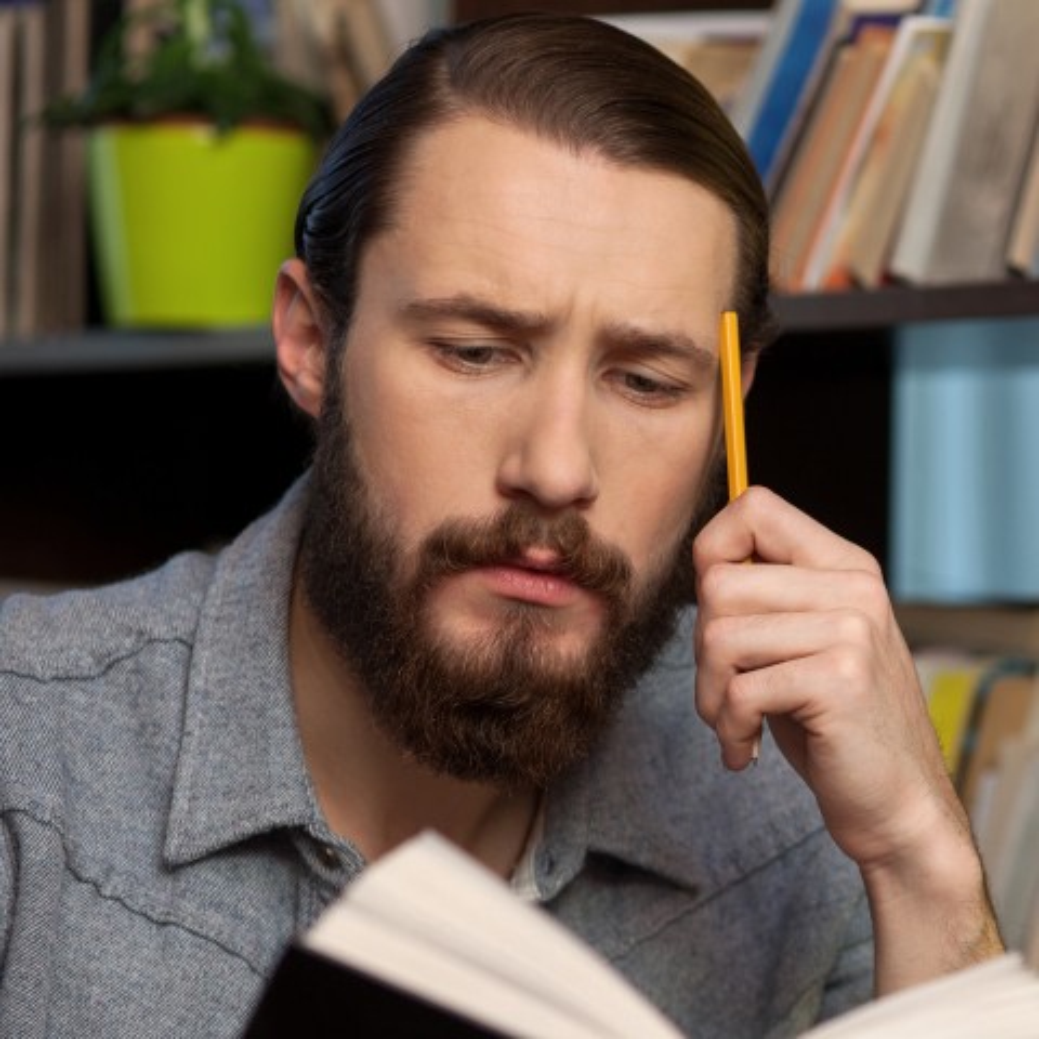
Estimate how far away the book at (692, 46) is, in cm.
138.2
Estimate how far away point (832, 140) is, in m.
1.301
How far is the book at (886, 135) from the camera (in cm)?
128.2
